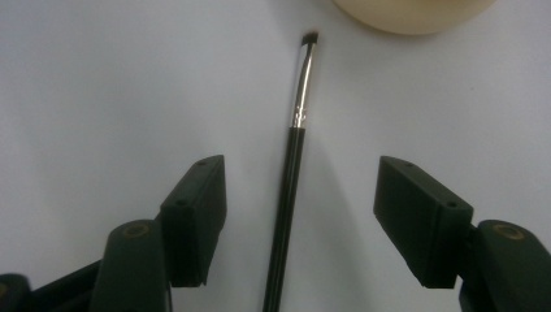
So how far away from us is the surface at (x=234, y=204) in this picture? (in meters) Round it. 0.13 meters
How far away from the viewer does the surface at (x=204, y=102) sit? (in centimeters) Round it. 13 centimeters
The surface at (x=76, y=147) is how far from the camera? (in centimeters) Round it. 13 centimeters
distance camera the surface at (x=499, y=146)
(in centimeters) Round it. 14 centimeters
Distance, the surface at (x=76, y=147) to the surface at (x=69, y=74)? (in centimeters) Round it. 3 centimeters
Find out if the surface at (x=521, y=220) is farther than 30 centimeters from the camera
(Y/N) N
